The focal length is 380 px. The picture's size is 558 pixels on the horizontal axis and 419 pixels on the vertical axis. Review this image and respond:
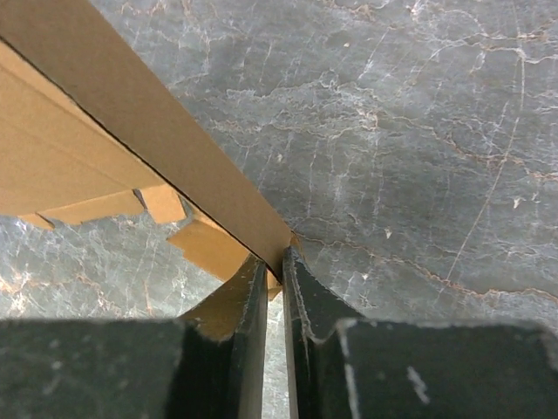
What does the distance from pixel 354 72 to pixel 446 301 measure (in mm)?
128

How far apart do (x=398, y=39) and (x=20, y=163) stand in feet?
0.654

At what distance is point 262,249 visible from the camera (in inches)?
5.15

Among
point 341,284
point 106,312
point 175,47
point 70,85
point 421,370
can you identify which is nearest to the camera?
point 421,370

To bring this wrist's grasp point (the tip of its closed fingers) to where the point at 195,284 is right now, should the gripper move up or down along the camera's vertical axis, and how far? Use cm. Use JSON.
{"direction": "down", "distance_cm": 2.6}

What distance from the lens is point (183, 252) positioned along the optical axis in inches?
8.82

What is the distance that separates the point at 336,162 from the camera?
0.202 meters

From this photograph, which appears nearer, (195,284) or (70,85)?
(70,85)

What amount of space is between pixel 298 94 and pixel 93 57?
153 mm

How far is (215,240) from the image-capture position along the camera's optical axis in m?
0.216

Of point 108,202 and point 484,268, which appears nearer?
point 484,268

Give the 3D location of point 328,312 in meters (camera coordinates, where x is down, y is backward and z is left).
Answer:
(0.022, -0.082, -0.011)

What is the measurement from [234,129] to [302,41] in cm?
6.6

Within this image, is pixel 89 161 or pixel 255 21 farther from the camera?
pixel 255 21

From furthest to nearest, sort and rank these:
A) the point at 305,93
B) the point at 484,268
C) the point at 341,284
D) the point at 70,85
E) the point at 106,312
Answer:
1. the point at 106,312
2. the point at 305,93
3. the point at 341,284
4. the point at 484,268
5. the point at 70,85

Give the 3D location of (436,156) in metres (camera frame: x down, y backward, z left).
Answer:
(-0.026, -0.184, -0.077)

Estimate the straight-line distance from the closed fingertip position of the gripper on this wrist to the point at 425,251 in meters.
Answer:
0.077

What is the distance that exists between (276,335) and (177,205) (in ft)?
0.296

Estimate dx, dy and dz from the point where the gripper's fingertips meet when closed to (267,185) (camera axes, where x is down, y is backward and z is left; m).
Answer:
(-0.031, -0.065, 0.005)

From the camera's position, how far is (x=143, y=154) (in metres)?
0.086

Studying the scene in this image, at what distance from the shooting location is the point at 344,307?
87mm

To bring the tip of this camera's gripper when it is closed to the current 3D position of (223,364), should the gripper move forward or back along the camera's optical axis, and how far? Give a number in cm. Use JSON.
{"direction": "back", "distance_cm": 10.2}

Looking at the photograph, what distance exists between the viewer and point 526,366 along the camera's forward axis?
0.031 m

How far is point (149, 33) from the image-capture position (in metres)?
0.270

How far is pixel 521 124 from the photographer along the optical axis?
17.3 centimetres

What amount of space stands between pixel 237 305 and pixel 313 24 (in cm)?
19.2

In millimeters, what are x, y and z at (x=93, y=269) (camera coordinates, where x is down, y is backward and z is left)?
(40, -248, 123)
